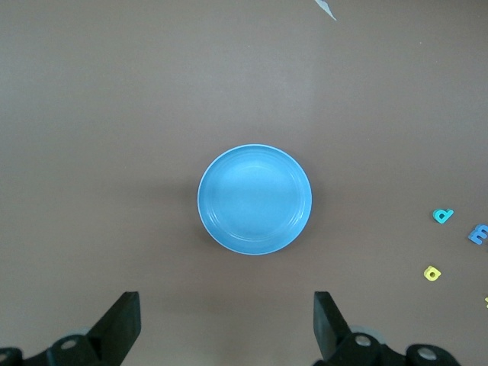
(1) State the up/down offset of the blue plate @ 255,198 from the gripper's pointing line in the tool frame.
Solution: In the tool frame, the up-or-down offset from the tool line to the blue plate @ 255,198 is 0.8 cm up.
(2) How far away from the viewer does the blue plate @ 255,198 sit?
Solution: From the lens, the blue plate @ 255,198 is about 52.9 cm away.
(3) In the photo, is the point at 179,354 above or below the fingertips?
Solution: In the photo, the point at 179,354 is below the fingertips.
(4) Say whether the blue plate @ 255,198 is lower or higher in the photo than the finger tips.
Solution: The blue plate @ 255,198 is higher in the photo.
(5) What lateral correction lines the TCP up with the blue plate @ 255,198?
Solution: The horizontal offset in the image from the tool tip to the blue plate @ 255,198 is 2.7 cm to the right.
